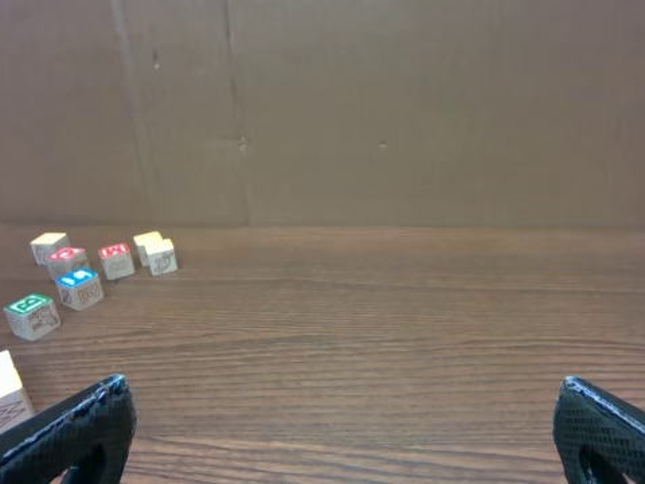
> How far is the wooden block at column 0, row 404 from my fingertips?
32.8 centimetres.
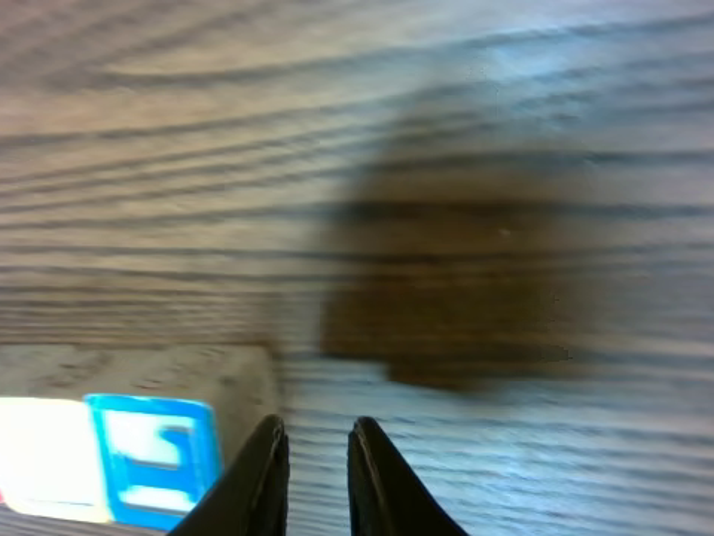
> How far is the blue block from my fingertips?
3.1 centimetres.
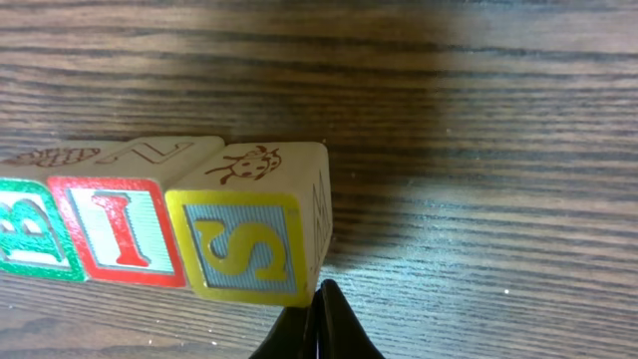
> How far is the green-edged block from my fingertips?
7.4 centimetres.
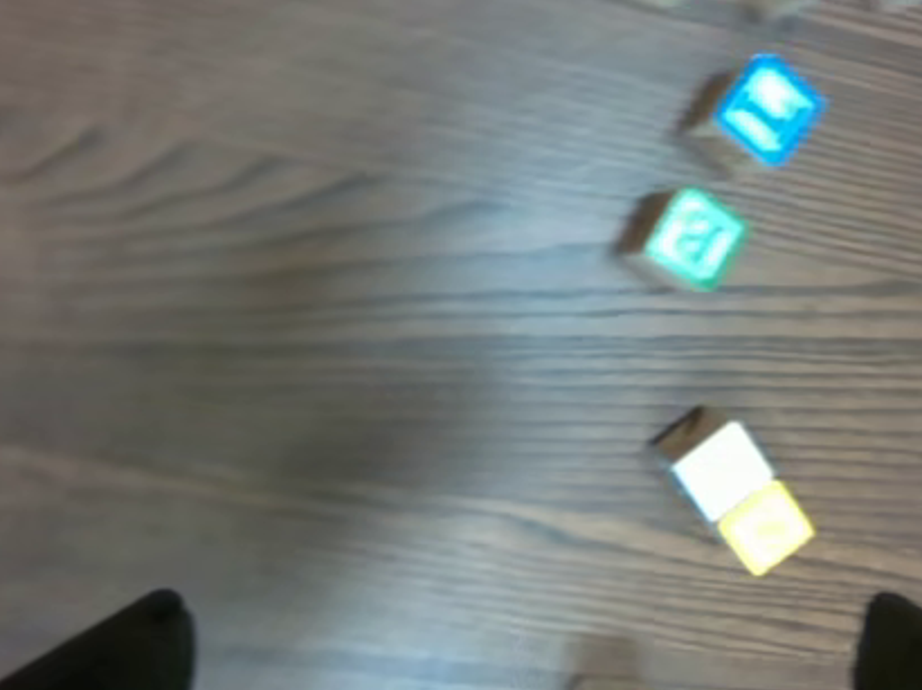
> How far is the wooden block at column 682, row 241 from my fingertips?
19.8 centimetres.
